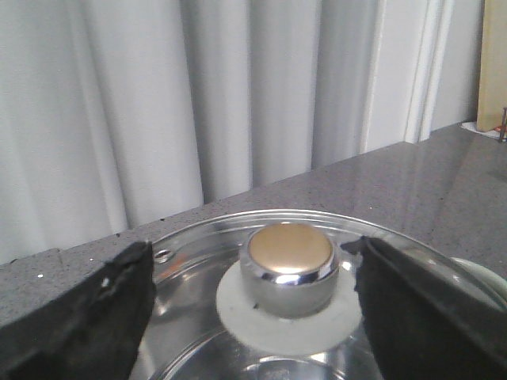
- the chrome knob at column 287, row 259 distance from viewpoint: 17 cm
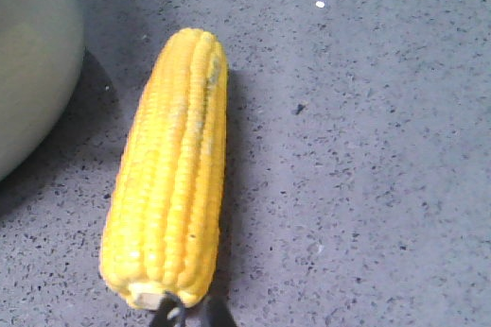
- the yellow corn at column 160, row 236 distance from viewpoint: 18 cm
